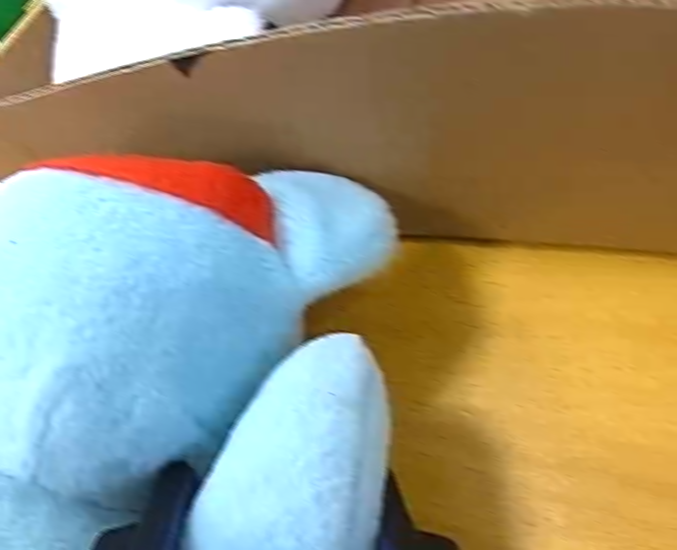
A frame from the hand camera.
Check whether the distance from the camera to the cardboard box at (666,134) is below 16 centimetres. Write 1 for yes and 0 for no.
1
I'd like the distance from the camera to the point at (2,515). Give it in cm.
9.6
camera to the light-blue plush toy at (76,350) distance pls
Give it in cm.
10.4
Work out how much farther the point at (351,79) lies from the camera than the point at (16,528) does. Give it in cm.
3.6
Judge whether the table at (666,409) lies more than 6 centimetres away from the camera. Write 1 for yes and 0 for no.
1
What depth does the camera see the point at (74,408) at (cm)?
10.2
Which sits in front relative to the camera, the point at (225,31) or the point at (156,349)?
point at (156,349)
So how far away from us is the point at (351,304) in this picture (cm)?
18.7
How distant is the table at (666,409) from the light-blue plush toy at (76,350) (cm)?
13.3
